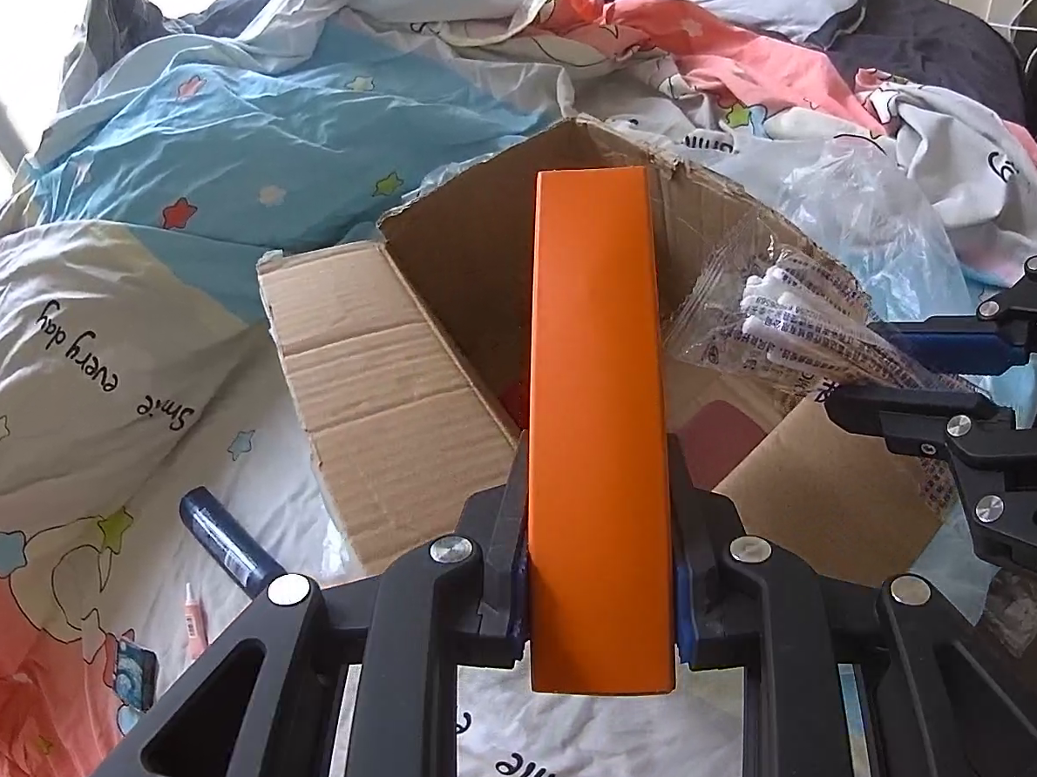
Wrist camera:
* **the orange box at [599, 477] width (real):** 22 millimetres
